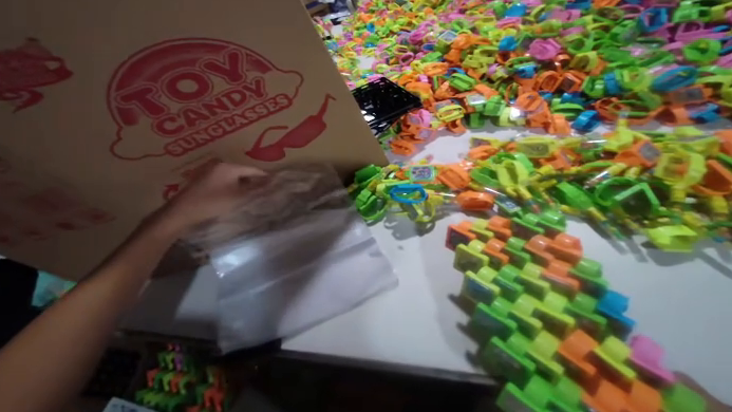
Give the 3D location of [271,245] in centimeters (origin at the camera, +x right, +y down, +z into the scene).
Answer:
(-17.0, 8.6, 62.4)

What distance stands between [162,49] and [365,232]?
0.46m

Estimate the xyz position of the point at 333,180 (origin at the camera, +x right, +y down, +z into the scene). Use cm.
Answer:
(-5.6, -5.7, 54.8)

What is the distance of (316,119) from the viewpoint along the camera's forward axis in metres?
0.51

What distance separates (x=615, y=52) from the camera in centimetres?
57.7

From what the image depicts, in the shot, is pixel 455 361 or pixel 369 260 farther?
pixel 369 260

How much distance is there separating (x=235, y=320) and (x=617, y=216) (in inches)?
22.54

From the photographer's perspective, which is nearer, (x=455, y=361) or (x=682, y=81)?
(x=455, y=361)

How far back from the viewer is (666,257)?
0.47 metres

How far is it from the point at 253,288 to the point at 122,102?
41.2 cm

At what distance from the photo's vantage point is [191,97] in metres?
0.39

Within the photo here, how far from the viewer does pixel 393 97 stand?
2.147ft

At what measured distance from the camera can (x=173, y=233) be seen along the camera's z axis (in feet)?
1.26

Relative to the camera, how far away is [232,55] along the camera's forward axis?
1.201 ft

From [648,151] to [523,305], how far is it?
0.34 meters

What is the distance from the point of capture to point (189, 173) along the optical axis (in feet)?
1.62

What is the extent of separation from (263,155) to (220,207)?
0.15 meters

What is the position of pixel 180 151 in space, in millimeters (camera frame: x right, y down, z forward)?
(-265, -100, 451)

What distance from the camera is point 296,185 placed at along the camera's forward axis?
0.53 m

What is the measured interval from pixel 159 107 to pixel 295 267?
38.4 centimetres
